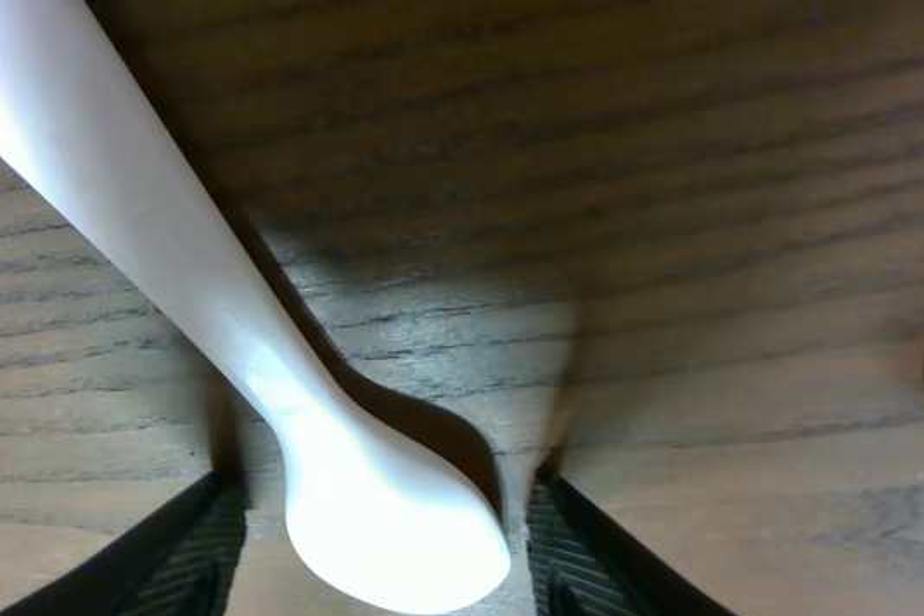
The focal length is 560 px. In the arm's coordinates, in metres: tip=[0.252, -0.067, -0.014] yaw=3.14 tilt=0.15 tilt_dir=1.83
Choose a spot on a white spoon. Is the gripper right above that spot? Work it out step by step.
White spoon: at (393, 525)
Going straight down, the gripper lands at: (381, 515)
Error right in the image ≈ 0.002 m
Error up in the image ≈ -0.001 m
Image right, in the arm's axes = (cos(yaw), sin(yaw)) = (cos(3.14), sin(3.14)) = (-1.000, 0.002)
Image up, in the arm's axes = (-sin(yaw), cos(yaw)) = (-0.002, -1.000)
Move = error right · image right + error up · image up = 0.002 · (-1.000, 0.002) + (-0.001) · (-0.002, -1.000) = (-0.002, 0.001) m
New position = tip + move = (0.252, -0.067) + (-0.002, 0.001) = (0.250, -0.066) m
Length of the move = √((-0.002)² + 0.001²) = 0.002 m
Lined up (within 0.02 m)? 0.002 < 0.02, so yes
